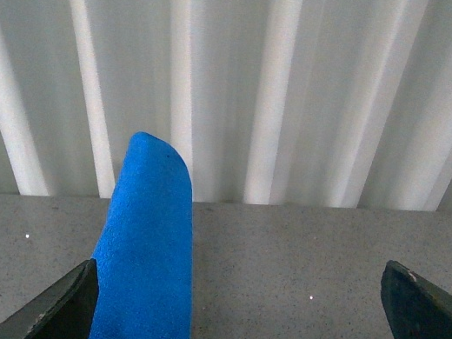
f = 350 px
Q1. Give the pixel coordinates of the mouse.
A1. I don't see any mouse in this image.

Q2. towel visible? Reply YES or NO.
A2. YES

